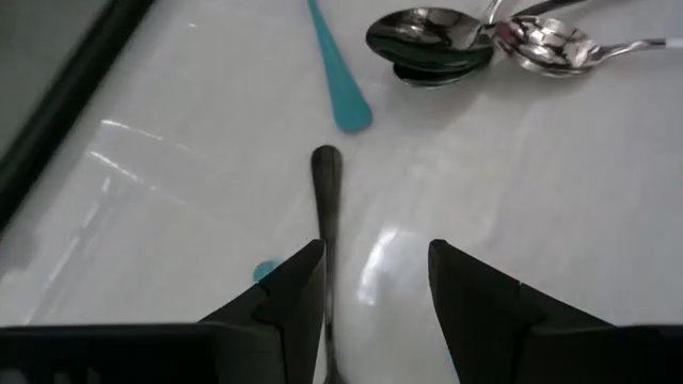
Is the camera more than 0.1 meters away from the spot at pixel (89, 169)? Yep
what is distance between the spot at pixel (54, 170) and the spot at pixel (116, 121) 0.055 meters
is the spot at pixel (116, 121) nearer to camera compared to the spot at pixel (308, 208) Nope
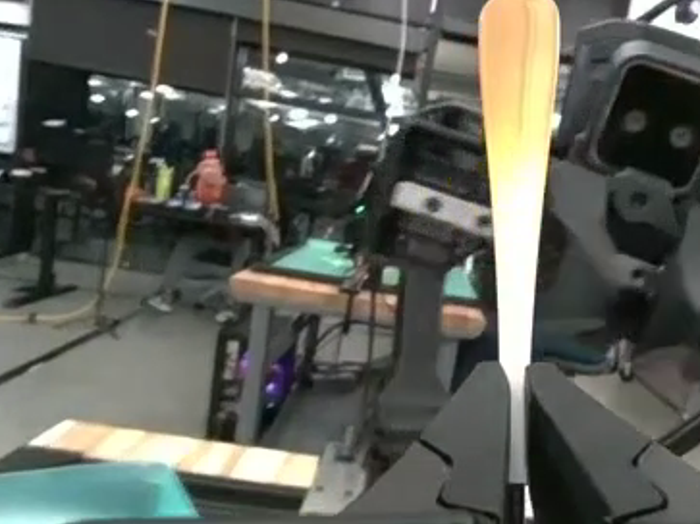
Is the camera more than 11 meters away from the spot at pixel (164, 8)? Nope
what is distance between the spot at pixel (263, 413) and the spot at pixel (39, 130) 2.436 meters
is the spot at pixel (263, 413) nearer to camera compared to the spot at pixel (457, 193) Nope
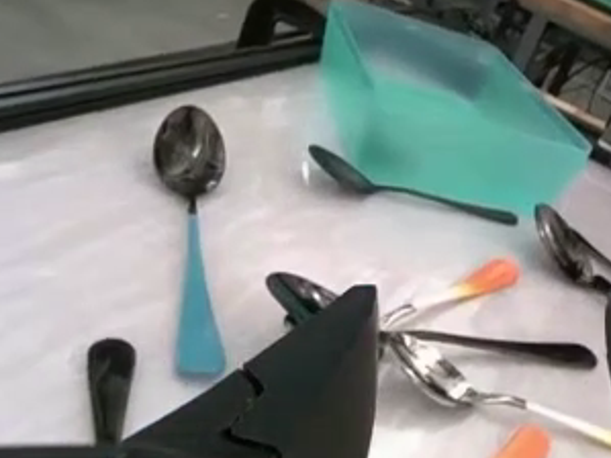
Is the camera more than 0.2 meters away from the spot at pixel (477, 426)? Yep
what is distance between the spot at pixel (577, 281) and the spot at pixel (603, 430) 0.142 meters
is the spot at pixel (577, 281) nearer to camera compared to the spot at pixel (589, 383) Nope
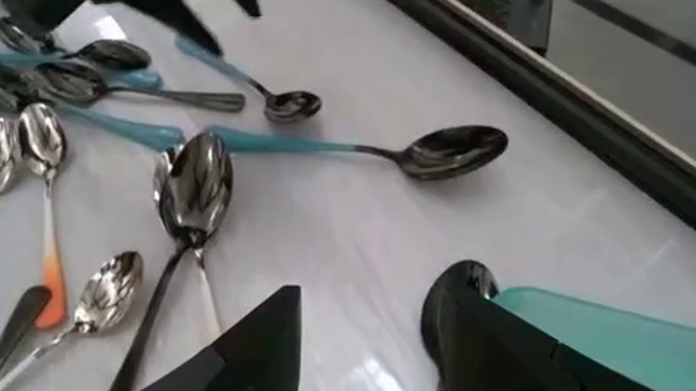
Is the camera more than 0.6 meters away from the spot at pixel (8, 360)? Nope
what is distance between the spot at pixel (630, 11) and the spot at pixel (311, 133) 1.840 meters
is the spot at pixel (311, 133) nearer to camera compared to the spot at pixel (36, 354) Nope
